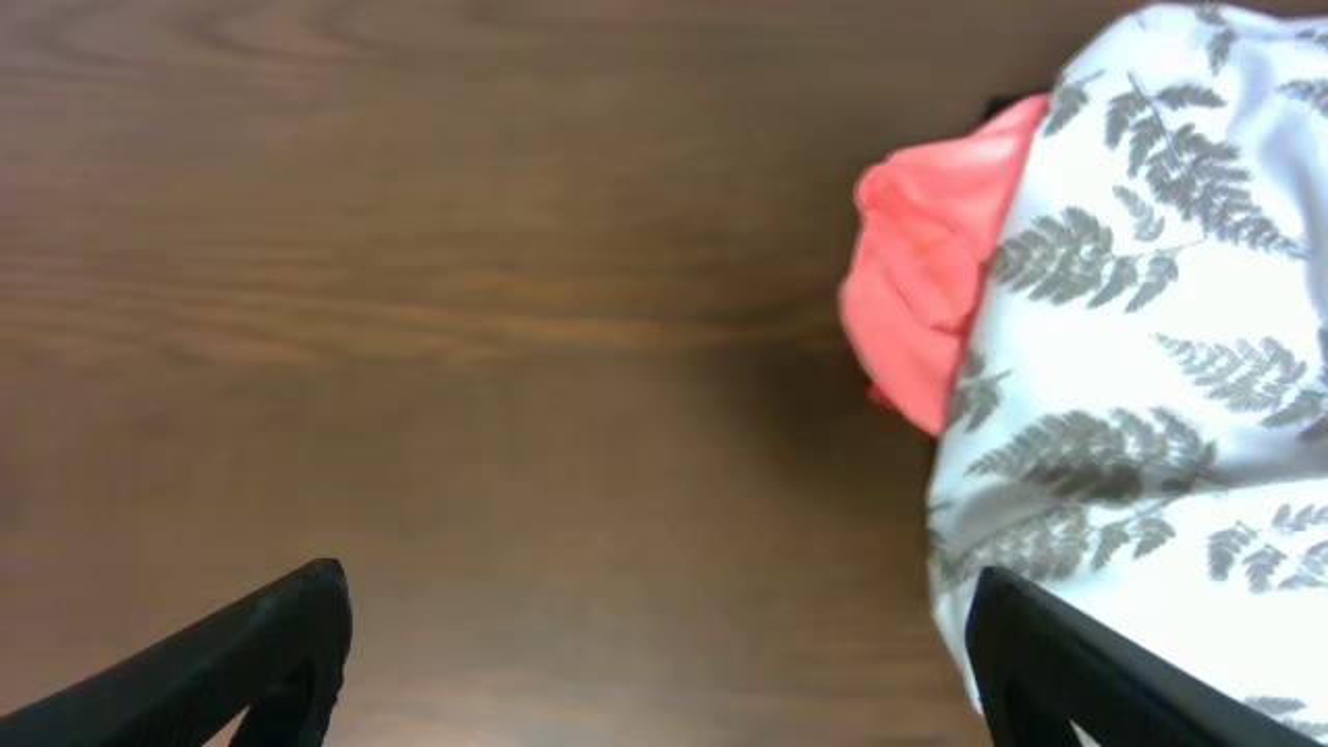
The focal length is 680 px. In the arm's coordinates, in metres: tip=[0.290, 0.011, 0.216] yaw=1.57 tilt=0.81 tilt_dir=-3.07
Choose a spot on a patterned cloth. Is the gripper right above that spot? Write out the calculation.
Patterned cloth: pixel (1131, 478)
Where the gripper would land: (694, 632)
Gap right in the image ≈ 0.180 m
Gap up in the image ≈ 0.058 m
Image right, in the arm's axes = (cos(yaw), sin(yaw)) = (cos(1.57), sin(1.57)) = (0.001, 1.000)
Image up, in the arm's axes = (-sin(yaw), cos(yaw)) = (-1.000, 0.001)
Move = gap right × image right + gap up × image up = 0.180 × (0.001, 1.000) + 0.058 × (-1.000, 0.001) = (-0.058, 0.180) m
Goal = tip + move = (0.290, 0.011) + (-0.058, 0.180) = (0.232, 0.191) m
Distance to move = √((-0.058)² + 0.180²) = 0.189 m
Lined up (within 0.02 m)? 0.189 ≥ 0.02, so no
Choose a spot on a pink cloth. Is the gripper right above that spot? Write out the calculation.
Pink cloth: pixel (938, 194)
Where the gripper would land: (694, 632)
Gap right in the image ≈ 0.119 m
Gap up in the image ≈ 0.194 m
Image right, in the arm's axes = (cos(yaw), sin(yaw)) = (cos(1.57), sin(1.57)) = (0.001, 1.000)
Image up, in the arm's axes = (-sin(yaw), cos(yaw)) = (-1.000, 0.001)
Move = gap right × image right + gap up × image up = 0.119 × (0.001, 1.000) + 0.194 × (-1.000, 0.001) = (-0.194, 0.119) m
Goal = tip + move = (0.290, 0.011) + (-0.194, 0.119) = (0.096, 0.130) m
Distance to move = √((-0.194)² + 0.119²) = 0.228 m
Lined up (within 0.02 m)? 0.228 ≥ 0.02, so no
